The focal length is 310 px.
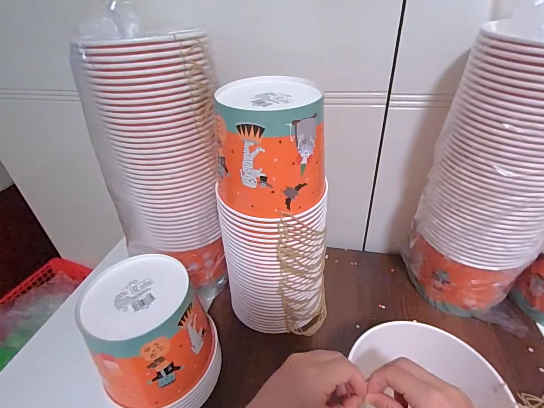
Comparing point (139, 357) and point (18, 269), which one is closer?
point (139, 357)

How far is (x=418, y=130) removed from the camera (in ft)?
1.729

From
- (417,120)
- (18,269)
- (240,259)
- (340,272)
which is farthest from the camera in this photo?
(18,269)

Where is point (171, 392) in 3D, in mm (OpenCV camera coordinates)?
(-126, 236, 386)

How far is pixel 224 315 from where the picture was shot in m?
0.557

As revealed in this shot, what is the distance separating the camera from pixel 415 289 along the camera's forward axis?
58.6cm

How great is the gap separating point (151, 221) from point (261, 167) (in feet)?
0.717

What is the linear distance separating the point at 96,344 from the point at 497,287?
568 millimetres

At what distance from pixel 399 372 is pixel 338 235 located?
1.376 ft

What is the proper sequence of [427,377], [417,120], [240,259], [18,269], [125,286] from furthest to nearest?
[18,269] → [417,120] → [240,259] → [125,286] → [427,377]

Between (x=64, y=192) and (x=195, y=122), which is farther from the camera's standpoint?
(x=64, y=192)

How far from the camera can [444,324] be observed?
520 mm

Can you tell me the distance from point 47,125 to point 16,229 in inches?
12.91

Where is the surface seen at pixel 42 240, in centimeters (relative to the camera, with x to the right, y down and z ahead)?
(-74.6, 11.7, 99.8)

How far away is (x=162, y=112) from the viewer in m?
0.405

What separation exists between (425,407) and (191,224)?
0.370 m

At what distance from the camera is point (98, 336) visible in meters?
0.333

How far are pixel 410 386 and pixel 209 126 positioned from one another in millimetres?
380

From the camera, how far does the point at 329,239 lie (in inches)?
27.31

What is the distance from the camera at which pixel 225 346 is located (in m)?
0.540

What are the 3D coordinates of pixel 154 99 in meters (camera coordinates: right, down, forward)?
(-0.153, -0.135, 0.398)

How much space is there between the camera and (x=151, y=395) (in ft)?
1.227

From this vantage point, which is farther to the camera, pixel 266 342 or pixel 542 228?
pixel 266 342
